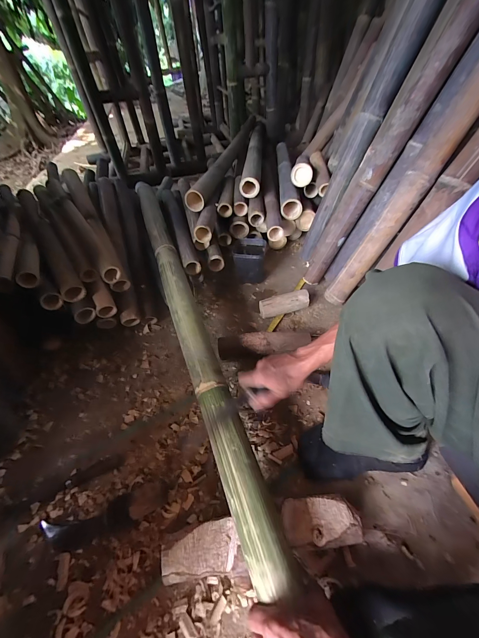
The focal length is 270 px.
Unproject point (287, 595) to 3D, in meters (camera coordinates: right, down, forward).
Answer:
(0.064, 0.365, 0.351)

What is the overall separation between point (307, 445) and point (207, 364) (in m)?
0.27

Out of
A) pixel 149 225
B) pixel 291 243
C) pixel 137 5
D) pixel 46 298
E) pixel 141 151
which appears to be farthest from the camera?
pixel 141 151

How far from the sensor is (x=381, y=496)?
1.648 ft

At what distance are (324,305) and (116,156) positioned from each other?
58.23 inches

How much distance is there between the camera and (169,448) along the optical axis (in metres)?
0.59

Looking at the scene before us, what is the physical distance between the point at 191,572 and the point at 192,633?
0.271ft

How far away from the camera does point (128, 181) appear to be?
1519 millimetres

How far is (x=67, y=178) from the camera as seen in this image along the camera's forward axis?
1.02m

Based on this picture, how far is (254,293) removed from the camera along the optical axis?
36.25 inches

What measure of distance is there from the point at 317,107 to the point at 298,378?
1.98m

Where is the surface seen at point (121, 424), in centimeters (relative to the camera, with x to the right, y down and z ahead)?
(-28.4, 25.4, 64.0)

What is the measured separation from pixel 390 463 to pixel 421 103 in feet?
2.50

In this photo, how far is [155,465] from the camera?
0.57 metres

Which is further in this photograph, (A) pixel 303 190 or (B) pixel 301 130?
(B) pixel 301 130

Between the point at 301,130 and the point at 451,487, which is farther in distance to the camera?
the point at 301,130

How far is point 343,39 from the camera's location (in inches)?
68.74

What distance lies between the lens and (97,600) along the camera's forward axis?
0.43 metres

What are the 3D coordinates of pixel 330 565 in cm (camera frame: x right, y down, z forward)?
(15.0, 40.7, 43.9)

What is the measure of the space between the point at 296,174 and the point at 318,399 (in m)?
0.75

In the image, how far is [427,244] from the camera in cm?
34.5

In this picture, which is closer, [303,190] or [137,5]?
[303,190]

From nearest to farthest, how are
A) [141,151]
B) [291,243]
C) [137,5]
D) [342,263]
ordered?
1. [342,263]
2. [291,243]
3. [137,5]
4. [141,151]
